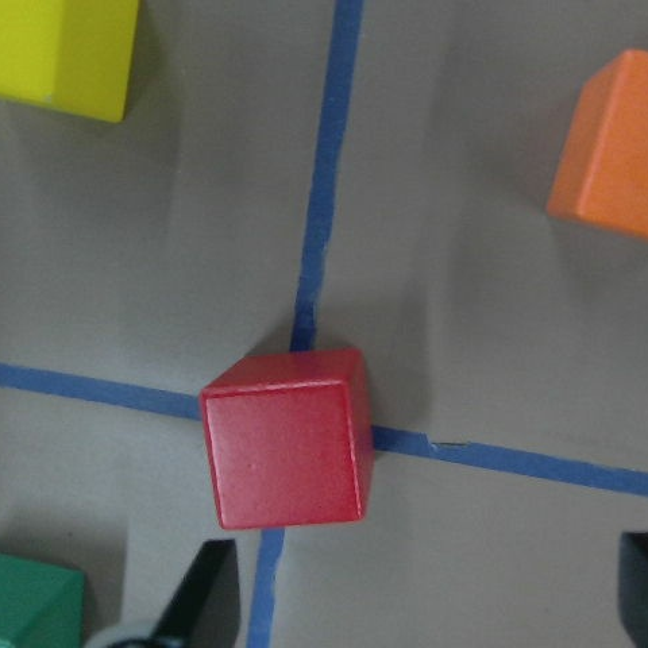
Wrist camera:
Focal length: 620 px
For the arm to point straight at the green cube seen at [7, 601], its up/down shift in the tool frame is 5.8 cm down.
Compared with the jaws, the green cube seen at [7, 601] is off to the left.
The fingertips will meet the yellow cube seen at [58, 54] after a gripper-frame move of 10.8 cm to the left, 13.7 cm up and 4.0 cm forward.
